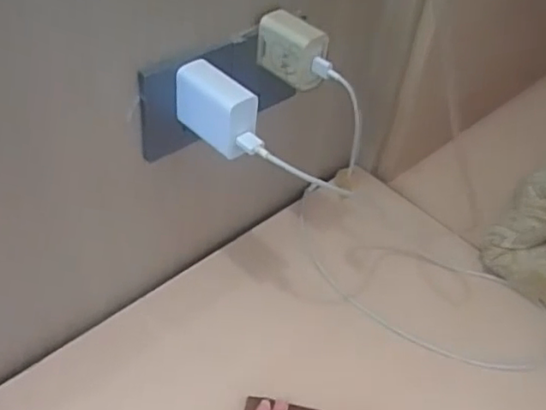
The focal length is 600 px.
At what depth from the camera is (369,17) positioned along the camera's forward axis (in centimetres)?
63.0

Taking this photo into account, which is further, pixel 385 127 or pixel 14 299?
pixel 385 127

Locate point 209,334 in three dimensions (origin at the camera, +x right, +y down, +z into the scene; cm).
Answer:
(-6.1, 12.4, 57.4)

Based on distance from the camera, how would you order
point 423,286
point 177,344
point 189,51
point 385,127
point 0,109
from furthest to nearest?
point 385,127 → point 423,286 → point 177,344 → point 189,51 → point 0,109

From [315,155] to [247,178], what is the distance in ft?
0.35

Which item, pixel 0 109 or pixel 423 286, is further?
pixel 423 286

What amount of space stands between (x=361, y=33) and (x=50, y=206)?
37.3 cm

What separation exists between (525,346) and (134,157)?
1.305 ft

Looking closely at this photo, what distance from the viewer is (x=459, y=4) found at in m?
1.17

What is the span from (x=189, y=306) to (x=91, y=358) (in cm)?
10.2

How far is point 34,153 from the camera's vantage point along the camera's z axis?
41.9 centimetres

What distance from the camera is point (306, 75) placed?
484 millimetres

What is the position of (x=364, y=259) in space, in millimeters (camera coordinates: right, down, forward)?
(99, 59, 643)

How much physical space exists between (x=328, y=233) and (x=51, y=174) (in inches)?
12.71

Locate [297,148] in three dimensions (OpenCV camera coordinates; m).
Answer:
(0.027, -0.063, 0.673)

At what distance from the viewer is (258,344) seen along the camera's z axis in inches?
22.69

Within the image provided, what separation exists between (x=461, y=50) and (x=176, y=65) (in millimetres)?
908

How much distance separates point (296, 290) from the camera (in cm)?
61.2

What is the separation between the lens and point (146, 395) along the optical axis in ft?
1.73

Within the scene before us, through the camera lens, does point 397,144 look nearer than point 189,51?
No

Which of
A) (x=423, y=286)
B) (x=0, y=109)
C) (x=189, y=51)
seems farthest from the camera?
(x=423, y=286)

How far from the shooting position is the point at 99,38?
1.296 ft

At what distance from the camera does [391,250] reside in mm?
656
